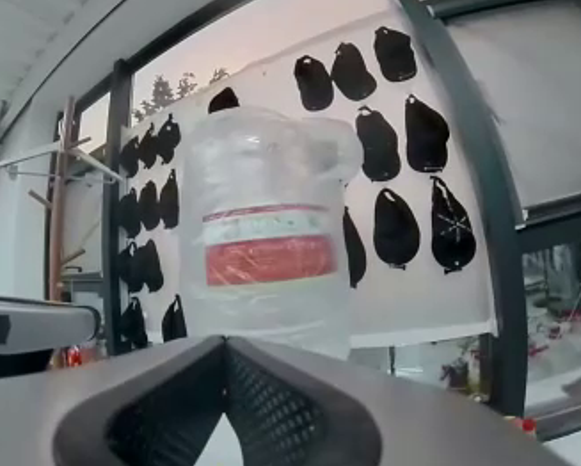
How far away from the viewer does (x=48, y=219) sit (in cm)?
164.5

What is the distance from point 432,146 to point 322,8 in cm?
84.4

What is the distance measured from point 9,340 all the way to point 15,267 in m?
2.252

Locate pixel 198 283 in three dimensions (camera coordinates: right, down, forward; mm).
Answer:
(-119, 69, 338)

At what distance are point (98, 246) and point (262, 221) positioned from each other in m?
1.474

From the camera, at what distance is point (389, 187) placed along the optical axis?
0.874 m

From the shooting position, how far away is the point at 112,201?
1287 mm

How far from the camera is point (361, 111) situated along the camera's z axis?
3.042ft

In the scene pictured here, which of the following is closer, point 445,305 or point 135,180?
point 445,305

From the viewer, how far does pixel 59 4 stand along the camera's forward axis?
1068 mm

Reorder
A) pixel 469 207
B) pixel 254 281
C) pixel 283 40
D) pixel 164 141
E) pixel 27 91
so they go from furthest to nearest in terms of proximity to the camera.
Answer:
pixel 27 91 → pixel 164 141 → pixel 283 40 → pixel 469 207 → pixel 254 281

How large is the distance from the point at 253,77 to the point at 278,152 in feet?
3.297

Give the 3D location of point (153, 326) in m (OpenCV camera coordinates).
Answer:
(-0.639, 0.467, 1.162)

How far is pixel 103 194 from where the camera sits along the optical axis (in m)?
1.296

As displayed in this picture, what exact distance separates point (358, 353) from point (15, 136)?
10.708ft

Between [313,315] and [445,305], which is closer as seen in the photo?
[313,315]

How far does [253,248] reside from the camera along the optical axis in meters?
0.307

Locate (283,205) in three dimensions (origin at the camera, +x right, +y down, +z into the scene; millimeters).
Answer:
(-8, -32, 315)

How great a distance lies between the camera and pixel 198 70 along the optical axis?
1.277 metres

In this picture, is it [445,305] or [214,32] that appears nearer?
[445,305]

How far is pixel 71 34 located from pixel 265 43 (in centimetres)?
153.9

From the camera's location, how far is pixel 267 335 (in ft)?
0.992

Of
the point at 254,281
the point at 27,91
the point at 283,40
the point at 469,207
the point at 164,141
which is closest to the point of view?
the point at 254,281
